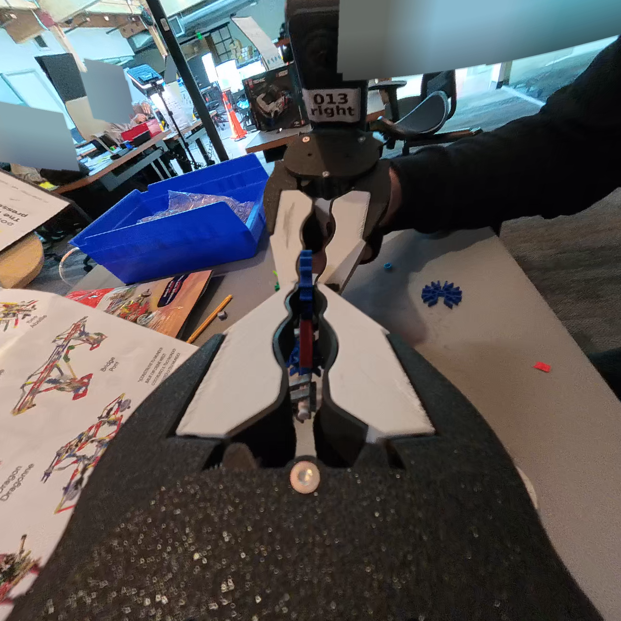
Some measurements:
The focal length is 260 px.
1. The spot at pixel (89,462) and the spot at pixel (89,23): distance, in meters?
roughly 8.126 m
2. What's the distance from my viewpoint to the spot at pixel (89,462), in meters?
roughly 0.128 m
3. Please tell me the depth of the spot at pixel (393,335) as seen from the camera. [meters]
roughly 0.094 m
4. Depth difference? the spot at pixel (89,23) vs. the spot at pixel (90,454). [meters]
roughly 4.659 m
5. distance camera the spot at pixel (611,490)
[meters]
roughly 0.148 m
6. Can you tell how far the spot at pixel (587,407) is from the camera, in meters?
roughly 0.178 m
